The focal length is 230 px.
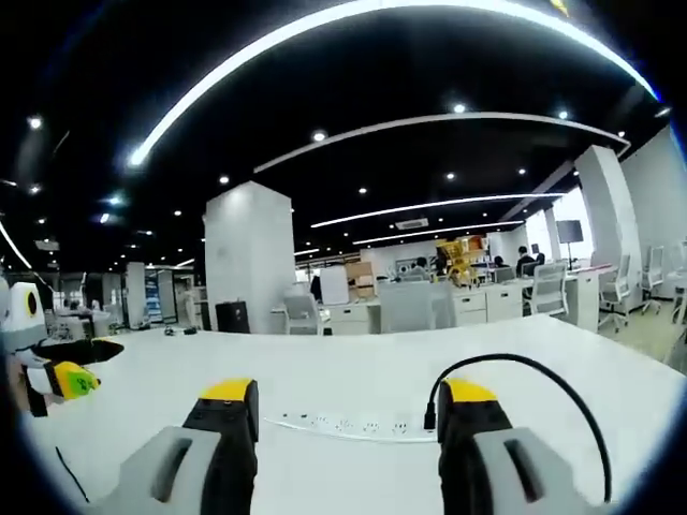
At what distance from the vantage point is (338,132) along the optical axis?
2598 mm

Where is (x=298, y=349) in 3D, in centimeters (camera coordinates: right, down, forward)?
(-16.9, 27.0, 76.1)

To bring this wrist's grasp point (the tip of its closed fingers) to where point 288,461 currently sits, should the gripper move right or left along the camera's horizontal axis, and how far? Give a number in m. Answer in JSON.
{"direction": "left", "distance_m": 0.083}

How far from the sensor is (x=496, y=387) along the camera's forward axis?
29.4 cm

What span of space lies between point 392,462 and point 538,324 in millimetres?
690

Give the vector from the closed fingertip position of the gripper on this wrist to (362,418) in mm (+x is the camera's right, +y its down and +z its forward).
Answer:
(13, 170, 171)

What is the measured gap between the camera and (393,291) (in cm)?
134.7

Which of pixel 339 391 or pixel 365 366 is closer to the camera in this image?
pixel 339 391

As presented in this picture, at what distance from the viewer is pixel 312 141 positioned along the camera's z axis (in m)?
2.69

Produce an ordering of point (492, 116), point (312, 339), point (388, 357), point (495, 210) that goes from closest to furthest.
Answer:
point (388, 357) < point (312, 339) < point (492, 116) < point (495, 210)

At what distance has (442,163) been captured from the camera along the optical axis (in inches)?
129.99

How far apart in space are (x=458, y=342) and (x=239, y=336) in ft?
3.24

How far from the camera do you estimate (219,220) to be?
2.87m

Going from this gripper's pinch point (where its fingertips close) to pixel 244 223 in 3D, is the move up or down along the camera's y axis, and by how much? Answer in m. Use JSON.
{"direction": "up", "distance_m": 0.709}

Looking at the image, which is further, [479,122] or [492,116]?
[479,122]

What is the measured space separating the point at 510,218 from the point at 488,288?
4.30 m

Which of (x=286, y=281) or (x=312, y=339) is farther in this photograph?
(x=286, y=281)

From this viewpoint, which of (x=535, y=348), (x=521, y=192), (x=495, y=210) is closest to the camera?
(x=535, y=348)

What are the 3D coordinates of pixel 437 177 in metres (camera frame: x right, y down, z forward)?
(1.723, -1.819, 3.799)

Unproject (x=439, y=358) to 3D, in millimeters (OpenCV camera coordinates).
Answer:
(231, 214, 504)

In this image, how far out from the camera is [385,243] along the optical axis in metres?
5.43

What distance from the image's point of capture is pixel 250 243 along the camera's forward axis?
105.94 inches

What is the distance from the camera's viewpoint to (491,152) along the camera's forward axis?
2.79m

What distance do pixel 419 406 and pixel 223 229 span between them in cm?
323.8

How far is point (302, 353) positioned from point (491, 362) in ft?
1.83

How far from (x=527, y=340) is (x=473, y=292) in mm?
1581

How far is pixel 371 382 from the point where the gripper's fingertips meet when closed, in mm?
357
